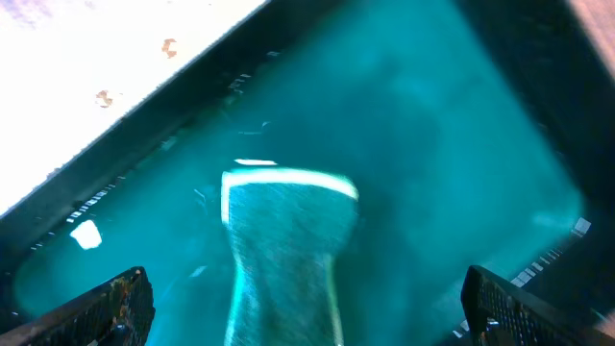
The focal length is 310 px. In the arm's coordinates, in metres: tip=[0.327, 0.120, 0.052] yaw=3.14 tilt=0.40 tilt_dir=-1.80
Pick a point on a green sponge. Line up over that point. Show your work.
Green sponge: pixel (283, 239)
Going straight down, the gripper lands at: (295, 235)
Offset right in the picture ≈ -0.006 m
Offset up in the picture ≈ -0.001 m
Picture right, in the arm's axes = (cos(yaw), sin(yaw)) = (cos(3.14), sin(3.14)) = (-1.000, 0.002)
Picture up, in the arm's axes = (-sin(yaw), cos(yaw)) = (-0.002, -1.000)
Move = offset right × picture right + offset up × picture up = -0.006 × (-1.000, 0.002) + (-0.001) × (-0.002, -1.000) = (0.006, 0.001) m
New position = tip + move = (0.327, 0.120) + (0.006, 0.001) = (0.333, 0.121) m
Distance to move = √(0.006² + 0.001²) = 0.006 m
Lined up already (within 0.02 m)? 0.006 < 0.02, so yes
